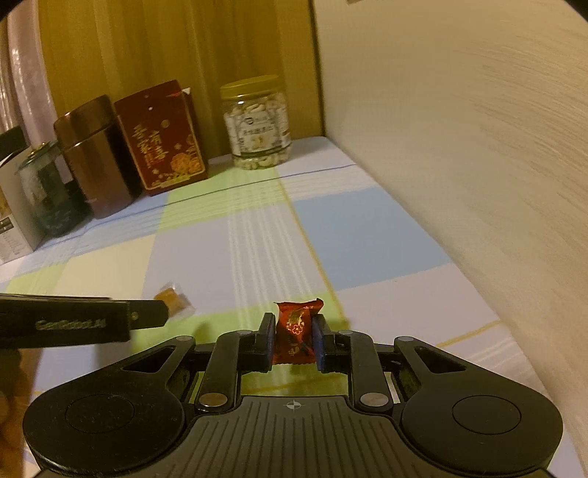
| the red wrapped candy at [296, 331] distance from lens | 5.3 inches |
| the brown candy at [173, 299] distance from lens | 8.6 inches |
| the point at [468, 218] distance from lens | 7.7 inches |
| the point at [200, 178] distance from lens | 16.2 inches |
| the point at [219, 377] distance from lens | 2.6 inches |
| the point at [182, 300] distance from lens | 9.0 inches |
